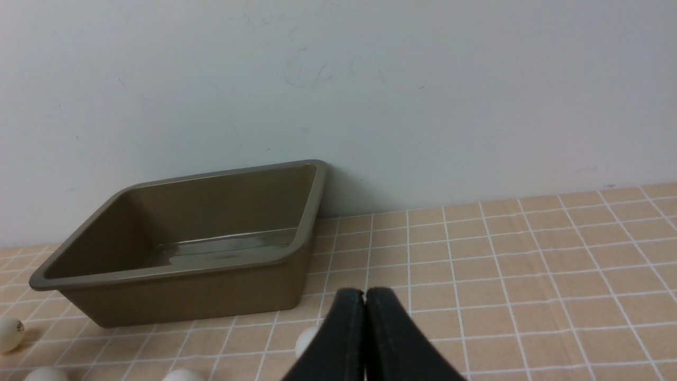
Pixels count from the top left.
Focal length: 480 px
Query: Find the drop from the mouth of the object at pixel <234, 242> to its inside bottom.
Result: 8.9 cm
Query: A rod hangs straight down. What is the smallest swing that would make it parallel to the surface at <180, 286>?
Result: 16°
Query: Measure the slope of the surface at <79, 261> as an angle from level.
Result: 80°
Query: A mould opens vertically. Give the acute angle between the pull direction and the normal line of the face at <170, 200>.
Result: 85°
